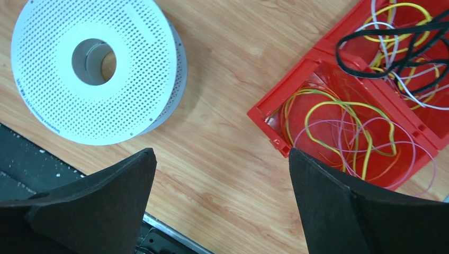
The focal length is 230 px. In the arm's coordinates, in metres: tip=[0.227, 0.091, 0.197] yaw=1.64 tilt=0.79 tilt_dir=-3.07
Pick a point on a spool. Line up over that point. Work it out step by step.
Spool: pixel (97, 110)
Going straight down, the gripper lands at: (220, 127)
Gap right in the picture ≈ -0.146 m
Gap up in the picture ≈ 0.026 m
Picture right, in the arm's axes = (cos(yaw), sin(yaw)) = (cos(1.64), sin(1.64)) = (-0.069, 0.998)
Picture up, in the arm's axes = (-sin(yaw), cos(yaw)) = (-0.998, -0.069)
Move = gap right * picture right + gap up * picture up = -0.146 * (-0.069, 0.998) + 0.026 * (-0.998, -0.069) = (-0.016, -0.148) m
Target = tip + move = (0.227, 0.091) + (-0.016, -0.148) = (0.211, -0.057) m
Distance to move = sqrt((-0.016)^2 + (-0.148)^2) = 0.149 m
Lined up already (within 0.02 m)? 0.149 >= 0.02, so no
